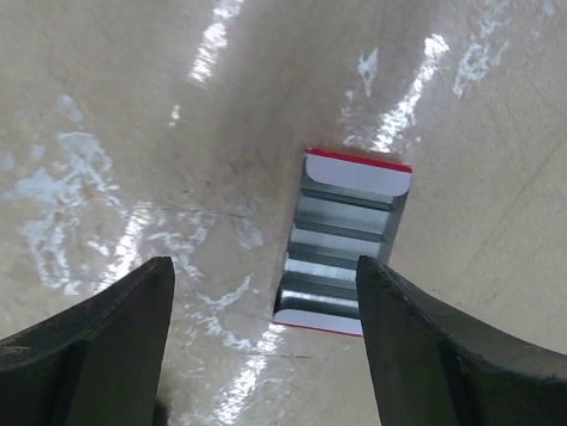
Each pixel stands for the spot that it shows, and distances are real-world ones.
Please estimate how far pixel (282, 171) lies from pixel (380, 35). 2.3in.
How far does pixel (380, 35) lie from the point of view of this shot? 6.4in.
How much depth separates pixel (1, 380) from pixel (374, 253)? 4.9in.
